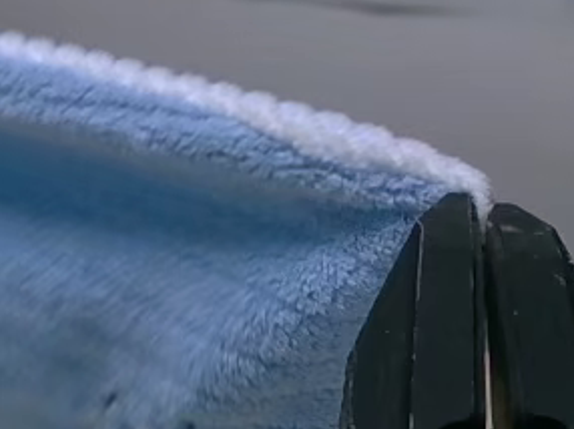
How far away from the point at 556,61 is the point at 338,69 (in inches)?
15.81

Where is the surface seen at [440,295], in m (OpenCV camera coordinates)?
(0.019, 0.010, 0.097)

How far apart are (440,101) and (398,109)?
0.083 m

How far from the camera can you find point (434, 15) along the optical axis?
131.6cm

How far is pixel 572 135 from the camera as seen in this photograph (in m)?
1.252

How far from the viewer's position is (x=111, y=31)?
5.545ft

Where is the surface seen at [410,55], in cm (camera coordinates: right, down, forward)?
(21.6, -27.8, 135.8)

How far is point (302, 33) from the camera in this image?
1458 mm

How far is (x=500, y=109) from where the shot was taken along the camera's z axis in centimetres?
130.1

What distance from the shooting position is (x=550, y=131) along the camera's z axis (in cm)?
126.8

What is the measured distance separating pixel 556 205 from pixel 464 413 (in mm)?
1293

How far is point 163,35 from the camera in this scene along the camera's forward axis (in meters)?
1.625

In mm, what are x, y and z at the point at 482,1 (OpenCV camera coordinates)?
(324, -354, 1268)

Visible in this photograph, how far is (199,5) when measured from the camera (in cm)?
156.1

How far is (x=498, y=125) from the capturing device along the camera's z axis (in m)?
1.310
